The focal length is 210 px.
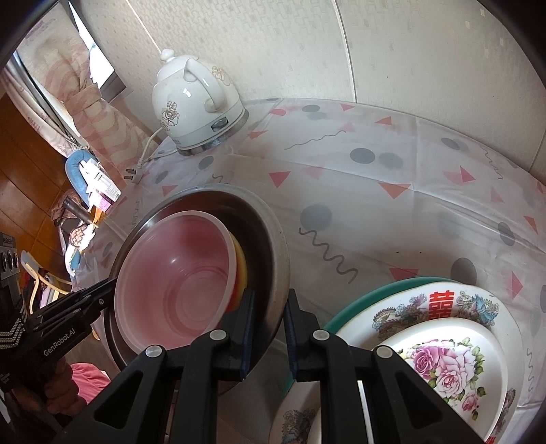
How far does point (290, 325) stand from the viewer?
0.279 feet

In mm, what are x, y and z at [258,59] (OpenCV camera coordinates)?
(-18, -326, 278)

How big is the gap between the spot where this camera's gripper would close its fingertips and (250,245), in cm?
3.7

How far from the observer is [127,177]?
34.9 cm

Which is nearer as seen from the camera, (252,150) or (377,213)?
(377,213)

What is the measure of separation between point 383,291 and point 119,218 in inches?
16.88

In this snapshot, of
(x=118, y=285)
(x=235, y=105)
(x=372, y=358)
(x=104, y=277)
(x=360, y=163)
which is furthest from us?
(x=235, y=105)

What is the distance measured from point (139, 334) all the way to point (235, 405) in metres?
0.098

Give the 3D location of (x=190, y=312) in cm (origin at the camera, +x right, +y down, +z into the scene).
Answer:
(-6.8, 6.4, 16.6)

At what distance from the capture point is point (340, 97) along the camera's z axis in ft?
0.953

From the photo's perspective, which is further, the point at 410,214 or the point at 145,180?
the point at 145,180

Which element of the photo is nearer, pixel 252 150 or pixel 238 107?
pixel 252 150

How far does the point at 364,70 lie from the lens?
0.222 meters

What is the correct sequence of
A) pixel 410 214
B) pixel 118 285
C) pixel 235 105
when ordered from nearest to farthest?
pixel 118 285 < pixel 410 214 < pixel 235 105

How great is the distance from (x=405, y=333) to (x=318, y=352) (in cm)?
6.9

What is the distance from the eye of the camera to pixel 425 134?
206 mm

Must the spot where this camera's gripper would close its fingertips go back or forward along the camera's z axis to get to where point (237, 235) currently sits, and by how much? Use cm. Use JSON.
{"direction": "forward", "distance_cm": 2.3}

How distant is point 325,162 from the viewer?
229mm

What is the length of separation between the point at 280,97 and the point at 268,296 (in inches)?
15.27

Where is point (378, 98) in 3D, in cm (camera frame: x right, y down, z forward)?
(18.2, -23.3, 25.5)

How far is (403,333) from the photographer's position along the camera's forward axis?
97 millimetres

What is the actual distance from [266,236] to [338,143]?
0.186 meters

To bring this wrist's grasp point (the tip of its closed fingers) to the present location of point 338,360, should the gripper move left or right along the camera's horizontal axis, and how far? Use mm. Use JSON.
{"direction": "right", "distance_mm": 23}

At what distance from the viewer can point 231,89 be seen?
285 mm

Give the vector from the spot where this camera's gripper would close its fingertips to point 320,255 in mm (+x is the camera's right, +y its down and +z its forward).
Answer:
(44, -22, 49)

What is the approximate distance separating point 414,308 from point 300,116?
308mm

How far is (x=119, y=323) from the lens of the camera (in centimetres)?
12.2
